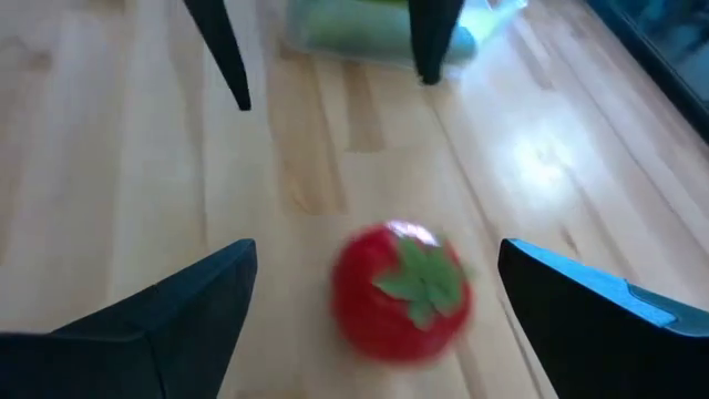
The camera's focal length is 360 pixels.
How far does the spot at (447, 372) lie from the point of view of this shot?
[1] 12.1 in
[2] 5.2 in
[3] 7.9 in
3
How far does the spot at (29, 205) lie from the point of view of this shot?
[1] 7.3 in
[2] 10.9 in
1
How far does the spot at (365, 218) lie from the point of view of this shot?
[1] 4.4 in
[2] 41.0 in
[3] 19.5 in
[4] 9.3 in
4
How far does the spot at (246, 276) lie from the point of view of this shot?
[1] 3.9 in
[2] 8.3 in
1
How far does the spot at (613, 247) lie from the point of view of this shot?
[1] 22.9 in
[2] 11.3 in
2
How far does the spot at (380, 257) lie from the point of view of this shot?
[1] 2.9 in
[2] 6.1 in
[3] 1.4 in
2
